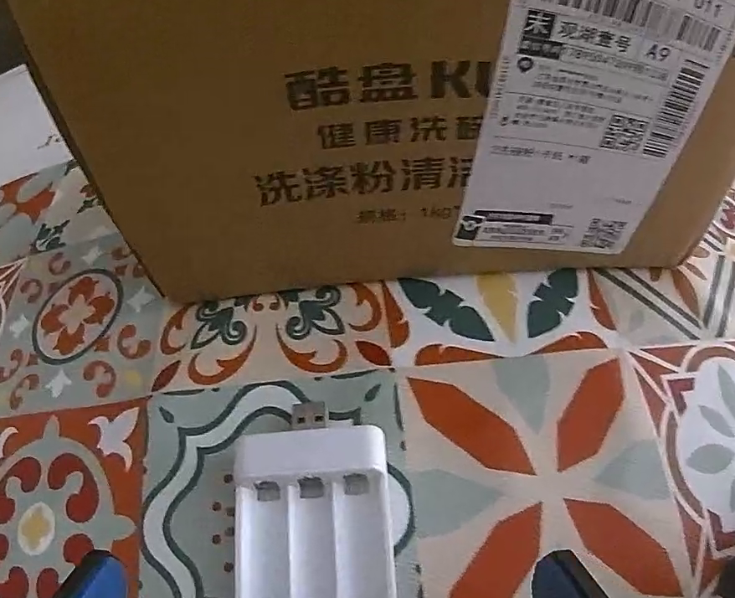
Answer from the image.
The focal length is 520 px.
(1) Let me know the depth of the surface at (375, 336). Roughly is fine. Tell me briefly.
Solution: Close to 19 centimetres.
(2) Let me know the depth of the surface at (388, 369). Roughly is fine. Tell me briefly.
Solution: Close to 18 centimetres.
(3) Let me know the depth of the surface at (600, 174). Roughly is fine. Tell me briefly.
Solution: Close to 16 centimetres.
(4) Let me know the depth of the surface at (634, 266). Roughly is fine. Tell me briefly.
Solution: Close to 21 centimetres.
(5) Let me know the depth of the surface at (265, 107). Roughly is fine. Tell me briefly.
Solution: Close to 14 centimetres.
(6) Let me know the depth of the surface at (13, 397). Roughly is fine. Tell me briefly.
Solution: Close to 19 centimetres.
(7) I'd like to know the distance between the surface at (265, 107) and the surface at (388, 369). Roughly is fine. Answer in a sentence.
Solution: It's about 10 centimetres.
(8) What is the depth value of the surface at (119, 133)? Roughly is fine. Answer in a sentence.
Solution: That's 14 centimetres.
